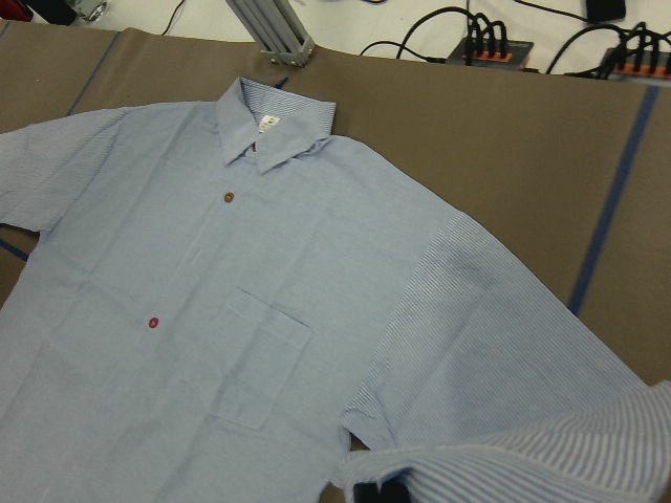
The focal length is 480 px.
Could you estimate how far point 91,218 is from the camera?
0.67 metres

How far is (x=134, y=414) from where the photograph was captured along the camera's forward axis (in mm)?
513

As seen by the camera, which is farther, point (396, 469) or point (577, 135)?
point (577, 135)

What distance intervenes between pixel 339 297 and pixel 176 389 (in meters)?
0.20

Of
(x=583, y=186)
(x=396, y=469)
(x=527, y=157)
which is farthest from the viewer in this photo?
(x=527, y=157)

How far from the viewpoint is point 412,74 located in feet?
1.78

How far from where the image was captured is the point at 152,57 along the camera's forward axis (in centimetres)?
76.4

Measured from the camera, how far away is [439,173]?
0.48 meters

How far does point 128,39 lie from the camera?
81.2 cm

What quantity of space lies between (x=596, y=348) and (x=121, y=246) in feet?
1.78

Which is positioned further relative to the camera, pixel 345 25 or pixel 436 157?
pixel 345 25

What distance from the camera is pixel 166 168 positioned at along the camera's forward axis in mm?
647

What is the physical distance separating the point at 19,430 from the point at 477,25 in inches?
29.08

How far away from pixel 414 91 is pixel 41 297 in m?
0.55

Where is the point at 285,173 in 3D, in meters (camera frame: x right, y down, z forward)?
(-0.059, -0.088, 0.557)

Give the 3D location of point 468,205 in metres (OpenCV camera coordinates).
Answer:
(0.124, -0.041, 0.456)

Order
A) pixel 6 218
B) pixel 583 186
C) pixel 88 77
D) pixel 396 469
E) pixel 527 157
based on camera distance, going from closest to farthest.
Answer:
pixel 396 469 → pixel 583 186 → pixel 527 157 → pixel 6 218 → pixel 88 77

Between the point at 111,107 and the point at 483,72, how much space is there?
1.849 ft

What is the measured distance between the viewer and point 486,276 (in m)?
0.42

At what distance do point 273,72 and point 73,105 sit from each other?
0.39 metres

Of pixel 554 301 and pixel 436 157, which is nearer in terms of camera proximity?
pixel 554 301

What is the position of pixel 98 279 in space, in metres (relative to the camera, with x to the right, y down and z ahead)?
(-0.303, 0.037, 0.615)

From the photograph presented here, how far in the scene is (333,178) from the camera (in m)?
0.53
